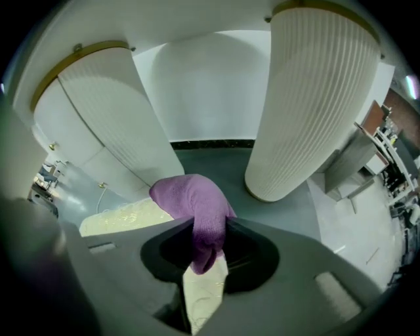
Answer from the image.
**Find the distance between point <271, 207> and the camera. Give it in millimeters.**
Approximately 483mm

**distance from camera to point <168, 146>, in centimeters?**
Approximately 46.1cm

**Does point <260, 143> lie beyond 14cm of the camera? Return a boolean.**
True

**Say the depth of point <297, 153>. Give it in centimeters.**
Approximately 21.5cm

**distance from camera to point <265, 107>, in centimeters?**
Approximately 27.5cm

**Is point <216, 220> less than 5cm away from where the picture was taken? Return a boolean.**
False

